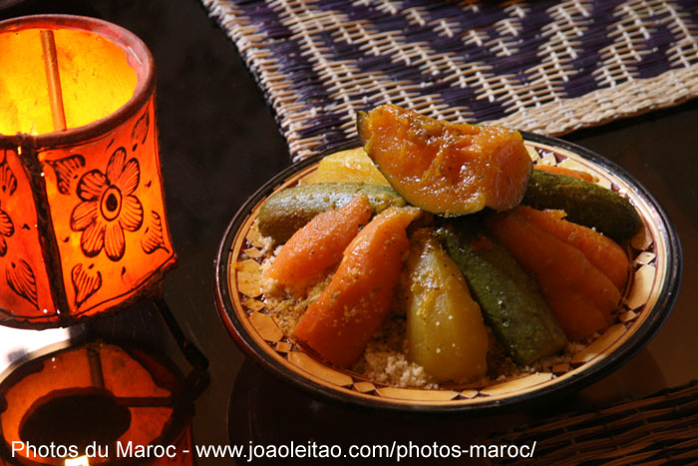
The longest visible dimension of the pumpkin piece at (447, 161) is 11.1 centimeters.
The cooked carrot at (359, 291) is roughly 4.0 centimeters across.
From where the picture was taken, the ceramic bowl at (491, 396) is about 77.2 centimeters away.
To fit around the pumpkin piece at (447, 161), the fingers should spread 5.7 centimeters.
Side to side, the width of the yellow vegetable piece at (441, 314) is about 4.5 centimeters.
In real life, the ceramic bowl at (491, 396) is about 29.0 centimeters long.
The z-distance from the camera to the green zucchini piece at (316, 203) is 89.4 centimeters.
